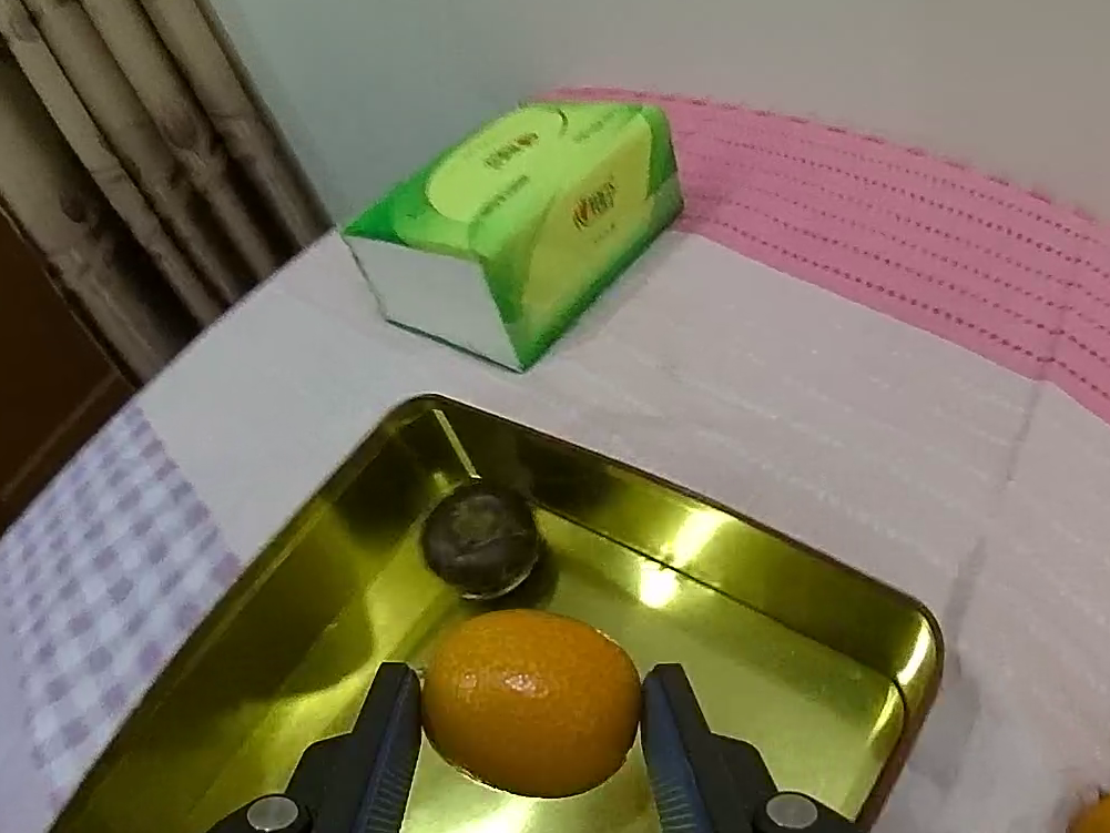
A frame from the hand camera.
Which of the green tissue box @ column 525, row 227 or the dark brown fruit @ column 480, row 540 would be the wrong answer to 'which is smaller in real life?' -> the green tissue box
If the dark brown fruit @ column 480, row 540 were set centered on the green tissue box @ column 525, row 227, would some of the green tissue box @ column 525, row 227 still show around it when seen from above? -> yes
